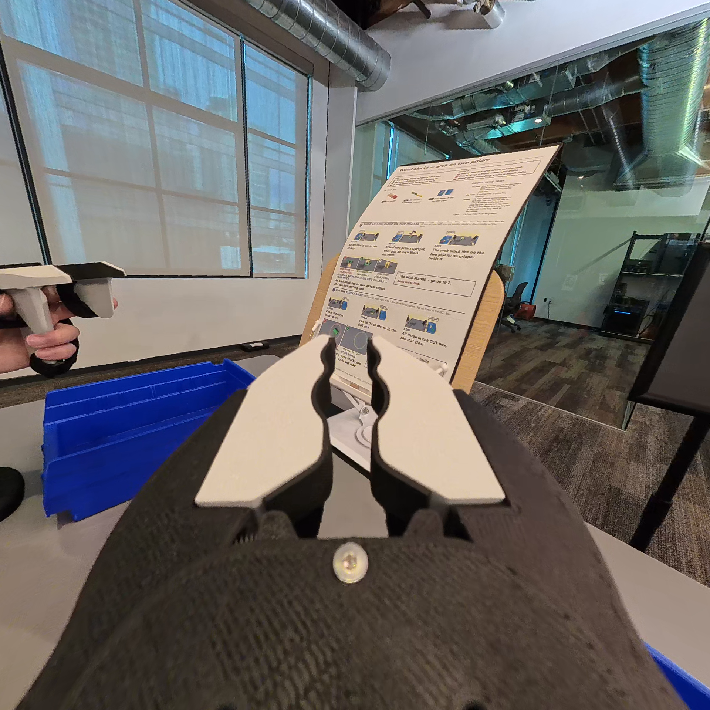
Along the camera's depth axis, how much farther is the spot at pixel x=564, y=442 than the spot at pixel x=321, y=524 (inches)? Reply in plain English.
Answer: The gap is 61 in.
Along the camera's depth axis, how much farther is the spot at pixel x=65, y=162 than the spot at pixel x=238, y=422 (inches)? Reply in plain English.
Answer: The gap is 79 in.
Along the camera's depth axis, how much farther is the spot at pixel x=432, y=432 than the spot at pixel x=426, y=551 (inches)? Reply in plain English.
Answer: The gap is 1 in.
